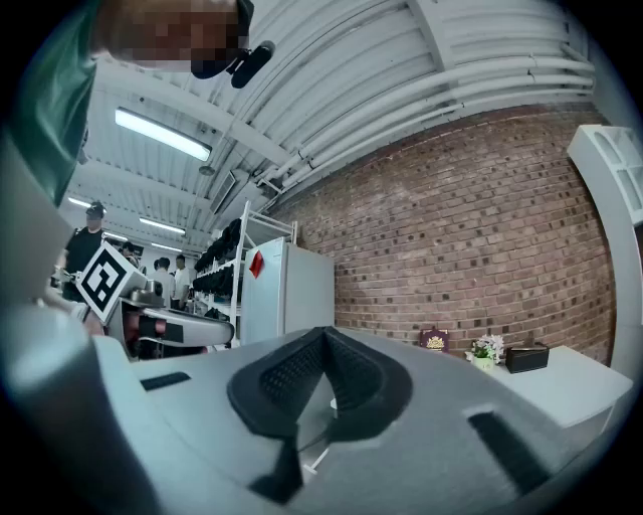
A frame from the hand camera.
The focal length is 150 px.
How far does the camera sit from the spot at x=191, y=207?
2.64 m
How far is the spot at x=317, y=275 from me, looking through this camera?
1.08 m
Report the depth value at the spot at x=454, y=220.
0.80 m
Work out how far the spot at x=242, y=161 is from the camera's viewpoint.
1.83 m
